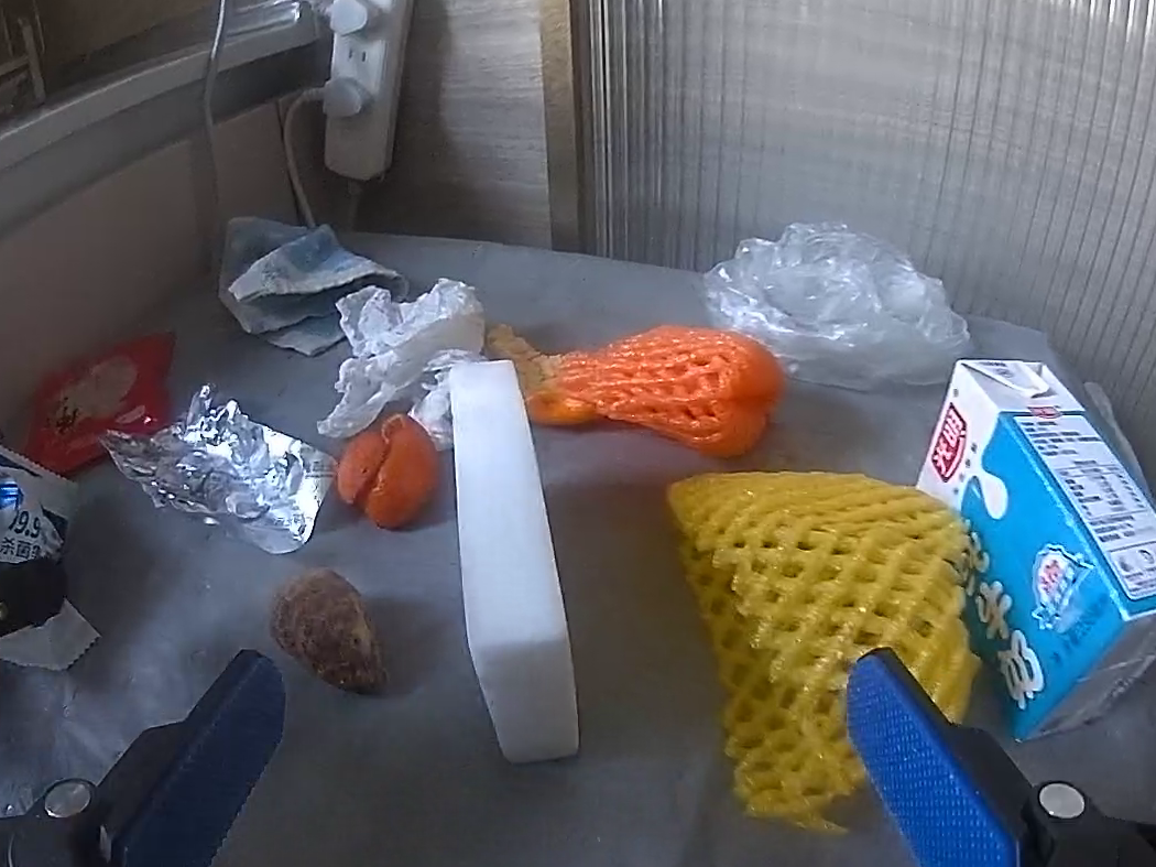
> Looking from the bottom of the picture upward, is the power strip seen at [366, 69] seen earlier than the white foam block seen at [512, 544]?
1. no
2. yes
1
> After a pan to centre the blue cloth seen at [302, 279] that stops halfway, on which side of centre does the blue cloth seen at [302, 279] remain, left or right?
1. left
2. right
1
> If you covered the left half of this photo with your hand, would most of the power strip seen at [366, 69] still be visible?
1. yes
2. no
2
